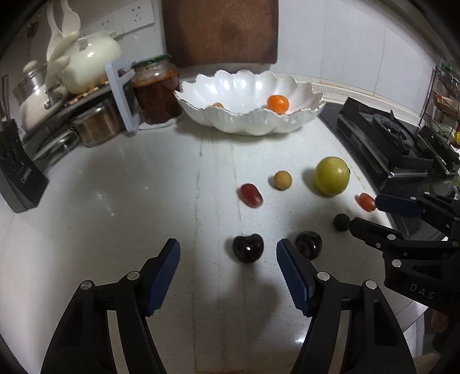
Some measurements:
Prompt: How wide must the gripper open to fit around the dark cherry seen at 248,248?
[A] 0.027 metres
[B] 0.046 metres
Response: [A]

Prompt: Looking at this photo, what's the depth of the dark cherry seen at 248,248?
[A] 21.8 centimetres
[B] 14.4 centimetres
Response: [B]

